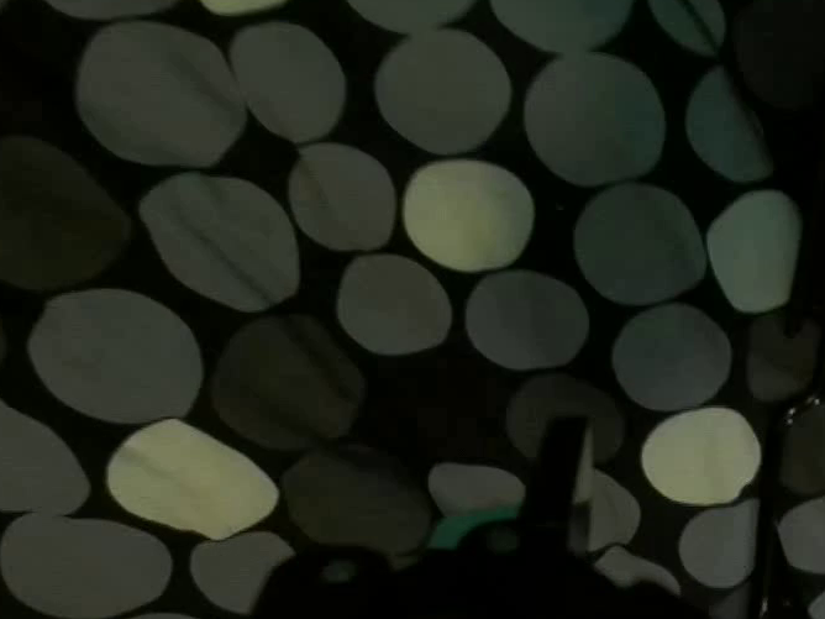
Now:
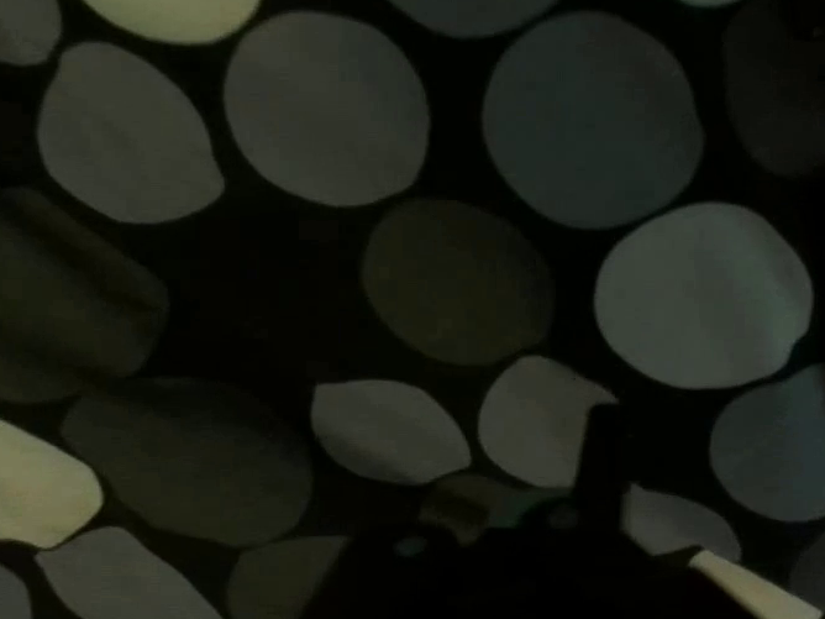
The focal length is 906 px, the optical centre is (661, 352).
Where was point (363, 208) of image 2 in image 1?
[522, 371]
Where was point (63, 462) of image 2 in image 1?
[263, 487]
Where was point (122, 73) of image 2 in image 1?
[413, 276]
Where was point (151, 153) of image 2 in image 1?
[410, 320]
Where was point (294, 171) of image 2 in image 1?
[493, 346]
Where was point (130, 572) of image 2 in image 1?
[272, 566]
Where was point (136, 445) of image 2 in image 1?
[322, 485]
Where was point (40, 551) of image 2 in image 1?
[206, 541]
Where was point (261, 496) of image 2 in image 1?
[391, 528]
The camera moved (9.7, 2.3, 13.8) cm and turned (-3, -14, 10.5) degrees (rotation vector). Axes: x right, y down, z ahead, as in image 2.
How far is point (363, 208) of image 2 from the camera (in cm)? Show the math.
Match in image 1: (522, 371)
Lens distortion: small
Corrected for the turn = (522, 371) rotated by (3, 14, -10.5) degrees = (745, 328)
Shift in x = 745 - 363 = 382 px
Pixels from centre = 745 - 661 = 84 px
Depth = (focal length · move right - pixels from centre · move ahead) / shift = (906 · 9.7 - 84 · 13.8) / 382 = (8788.2 - 1159.2) / 382 = 7629 / 382 = 20.0 cm
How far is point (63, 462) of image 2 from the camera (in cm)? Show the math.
Match in image 1: (263, 487)
Lens distortion: small
Corrected for the turn = (263, 487) rotated by (3, 14, -10.5) degrees = (531, 477)
Shift in x = 531 - 63 = 468 px
Pixels from centre = 531 - 661 = -130 px
Depth = (focal length · move right - pixels from centre · move ahead) / shift = (906 · 9.7 - (-130) · 13.8) / 468 = (8788.2 - (-1794)) / 468 = 10582.2 / 468 = 22.6 cm
